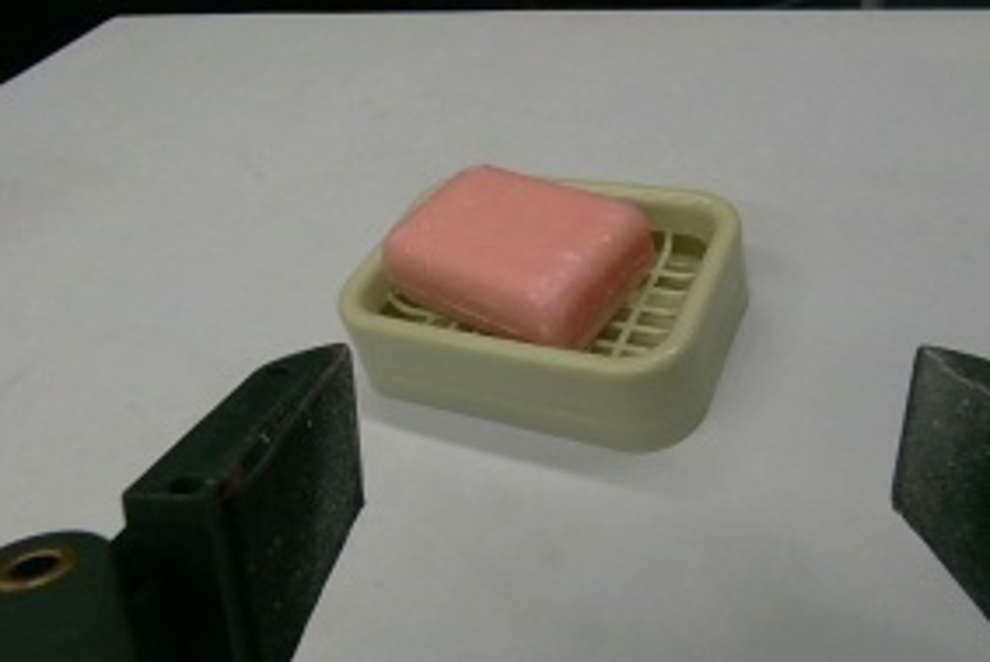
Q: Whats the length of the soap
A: 81 millimetres
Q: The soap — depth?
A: 228 millimetres
